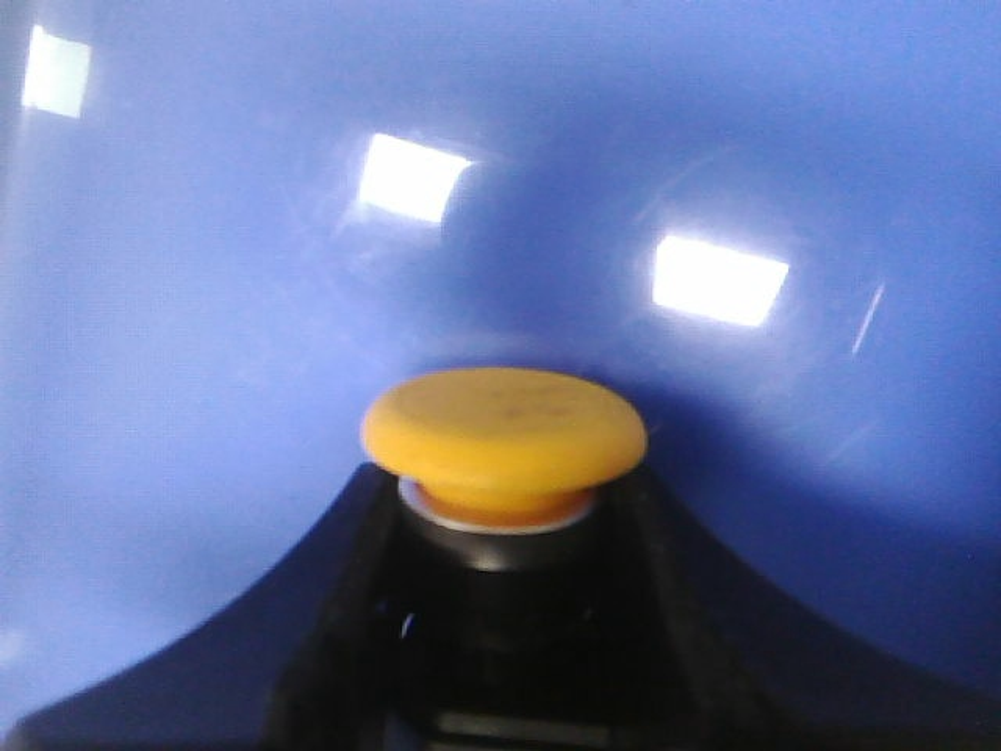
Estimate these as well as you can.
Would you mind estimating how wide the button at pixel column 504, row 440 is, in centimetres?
Around 3.9 centimetres
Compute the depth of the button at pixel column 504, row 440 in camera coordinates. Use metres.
Around 0.098 metres
